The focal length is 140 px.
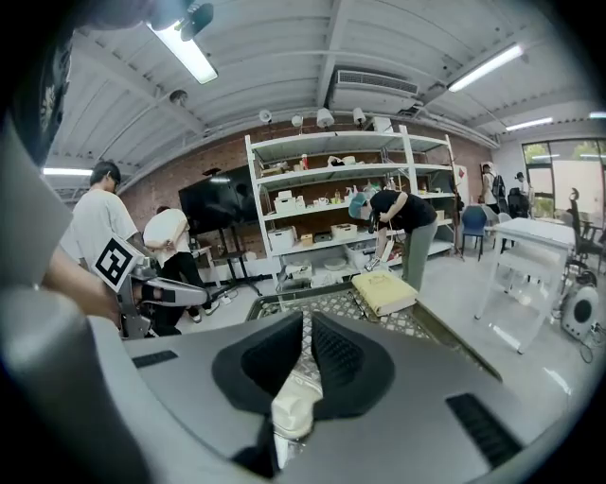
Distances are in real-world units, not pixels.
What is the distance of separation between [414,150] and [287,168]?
2.358 m

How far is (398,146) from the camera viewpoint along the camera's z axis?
1.868 meters

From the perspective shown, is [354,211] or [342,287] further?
[354,211]

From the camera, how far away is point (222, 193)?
1.673 m

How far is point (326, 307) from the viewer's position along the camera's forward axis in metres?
0.514

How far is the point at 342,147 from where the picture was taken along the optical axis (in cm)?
183.4

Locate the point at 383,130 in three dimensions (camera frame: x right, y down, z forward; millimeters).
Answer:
(1018, -1469, 1437)

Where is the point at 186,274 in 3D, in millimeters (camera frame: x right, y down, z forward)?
(-1375, 360, 1343)

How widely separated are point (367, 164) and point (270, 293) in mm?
2085

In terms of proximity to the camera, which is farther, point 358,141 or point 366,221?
point 366,221

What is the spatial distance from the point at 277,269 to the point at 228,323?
1.101 meters

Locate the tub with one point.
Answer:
(294, 402)

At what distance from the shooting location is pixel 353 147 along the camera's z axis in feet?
6.090

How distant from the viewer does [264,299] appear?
0.612 metres

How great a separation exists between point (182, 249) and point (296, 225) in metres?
1.578

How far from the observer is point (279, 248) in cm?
163.6

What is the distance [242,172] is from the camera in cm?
160.2

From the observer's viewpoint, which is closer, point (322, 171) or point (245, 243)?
point (322, 171)
